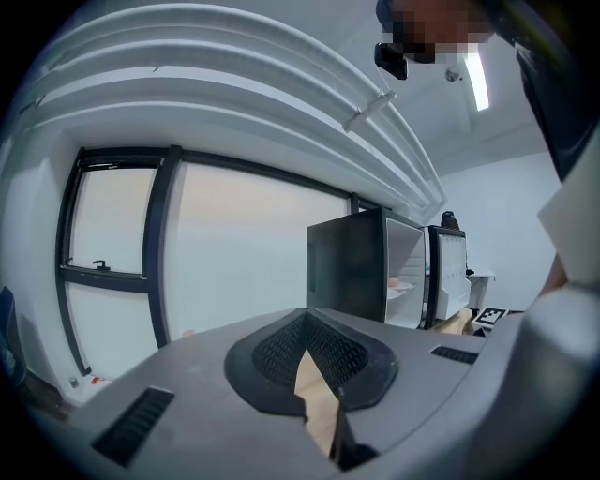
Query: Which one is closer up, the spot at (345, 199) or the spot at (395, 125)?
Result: The spot at (395, 125).
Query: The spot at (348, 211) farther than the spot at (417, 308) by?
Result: 99.5 centimeters.
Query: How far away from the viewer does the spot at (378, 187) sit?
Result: 136.7 centimeters.
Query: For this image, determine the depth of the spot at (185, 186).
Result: 75.2 centimeters.
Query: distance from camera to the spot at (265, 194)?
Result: 103.4 centimeters.
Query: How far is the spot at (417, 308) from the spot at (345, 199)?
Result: 124.7 centimeters.
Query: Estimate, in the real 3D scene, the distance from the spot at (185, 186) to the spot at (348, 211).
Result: 147.3 centimeters.
